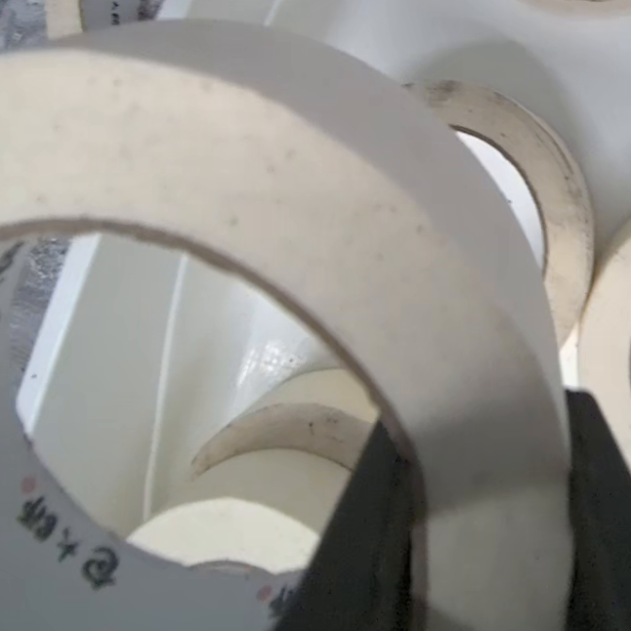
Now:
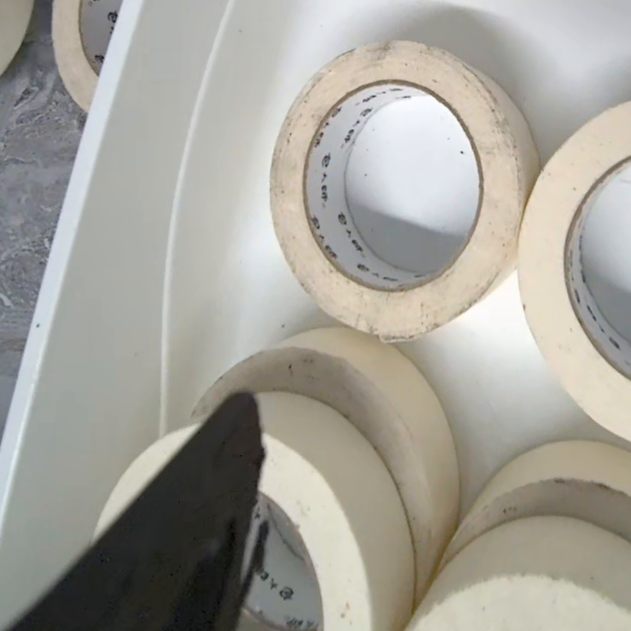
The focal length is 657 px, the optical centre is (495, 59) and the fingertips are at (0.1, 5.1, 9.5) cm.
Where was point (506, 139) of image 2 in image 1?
[578, 211]
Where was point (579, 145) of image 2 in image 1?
out of view
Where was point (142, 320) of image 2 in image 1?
[142, 366]
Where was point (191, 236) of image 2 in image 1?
[198, 279]
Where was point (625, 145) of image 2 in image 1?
out of view
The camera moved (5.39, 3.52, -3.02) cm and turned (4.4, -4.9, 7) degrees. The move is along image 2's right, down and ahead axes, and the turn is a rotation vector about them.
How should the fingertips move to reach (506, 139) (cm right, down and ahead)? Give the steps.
Same point in image 1: (578, 211)
Lens distortion: small
Without the rotation = (578, 211) rotated by (-4.4, 4.9, -7) degrees = (660, 253)
Disparity in x = 660 - 506 = 154 px
Pixels from centre = 660 - 495 = 165 px
Depth = (focal length · move right - pixels from centre · move ahead) / disparity = (657 · 5.39 - 165 · (-3.02)) / 154 = (3541.23 - (-498.3)) / 154 = 4039.53 / 154 = 26.2 cm
Right of the camera ≈ 0.4 cm
Down from the camera ≈ 3.0 cm
From the fingertips = (right, down, depth) - fingertips = (0.4, 3.0, 26.2) - (0.1, 5.1, 9.5) = (0.3, -2.1, 16.7) cm
Between the fingers? no
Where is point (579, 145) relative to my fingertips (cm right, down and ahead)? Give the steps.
Same point in image 1: out of view, so can't triangulate
Estimated depth ≈ 25.3 cm
Right of the camera ≈ 3.2 cm
Down from the camera ≈ 3.1 cm
From the fingertips = (right, down, depth) - fingertips = (3.2, 3.1, 25.3) - (0.1, 5.1, 9.5) = (3.1, -2.0, 15.8) cm
Between the fingers? no
